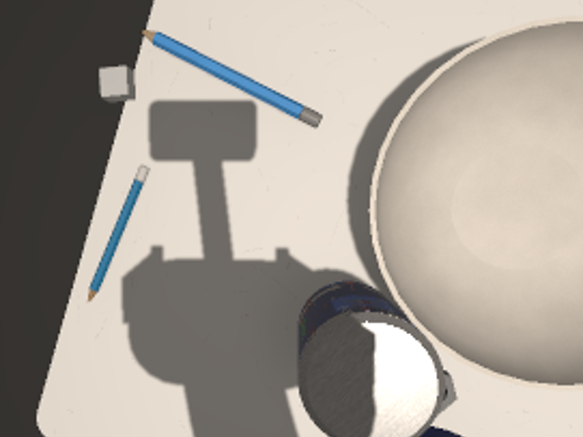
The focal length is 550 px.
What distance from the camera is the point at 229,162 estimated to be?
0.38 m

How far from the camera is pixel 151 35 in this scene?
372 mm

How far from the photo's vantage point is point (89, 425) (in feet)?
1.26

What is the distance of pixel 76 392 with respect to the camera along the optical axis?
384 millimetres

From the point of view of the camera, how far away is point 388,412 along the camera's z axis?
0.856 ft

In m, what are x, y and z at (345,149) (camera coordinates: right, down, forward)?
(0.033, -0.045, 0.381)

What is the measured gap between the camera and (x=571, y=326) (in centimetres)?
35.9

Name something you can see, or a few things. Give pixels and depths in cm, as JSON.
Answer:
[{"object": "pencil", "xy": [117, 231], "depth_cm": 37.5}, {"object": "bowl", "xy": [566, 203], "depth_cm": 37.7}, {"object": "cube", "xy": [117, 85], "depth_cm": 36.2}, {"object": "can", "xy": [366, 369], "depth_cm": 26.1}]

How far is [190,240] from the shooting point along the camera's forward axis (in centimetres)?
38.2

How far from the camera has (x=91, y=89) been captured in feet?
1.26
